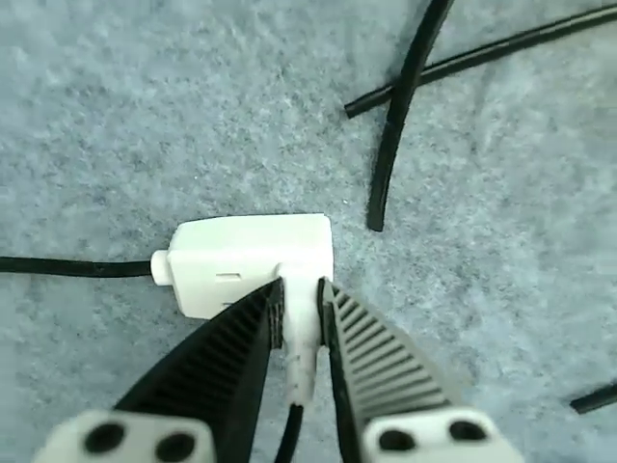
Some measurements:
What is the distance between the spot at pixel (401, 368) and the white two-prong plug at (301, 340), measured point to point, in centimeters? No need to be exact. Just about 4cm.
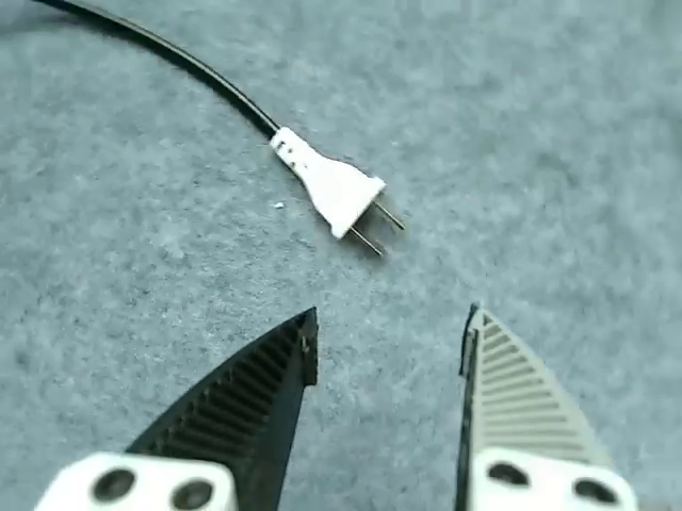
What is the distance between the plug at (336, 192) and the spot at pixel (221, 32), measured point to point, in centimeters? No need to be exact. Just about 6cm.
